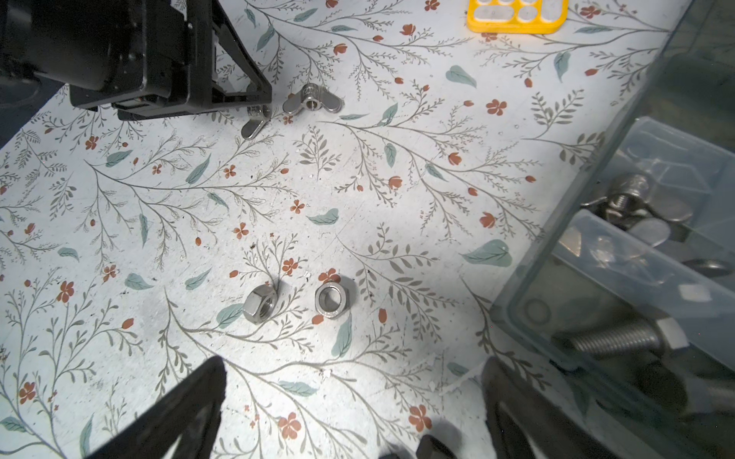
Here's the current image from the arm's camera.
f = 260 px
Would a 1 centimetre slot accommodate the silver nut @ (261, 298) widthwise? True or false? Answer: false
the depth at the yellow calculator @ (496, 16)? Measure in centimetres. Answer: 24.6 centimetres
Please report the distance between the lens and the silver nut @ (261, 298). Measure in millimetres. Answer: 185 millimetres
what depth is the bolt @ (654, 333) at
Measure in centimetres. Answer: 14.1 centimetres
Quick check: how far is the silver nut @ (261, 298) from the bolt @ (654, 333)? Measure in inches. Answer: 9.3 inches
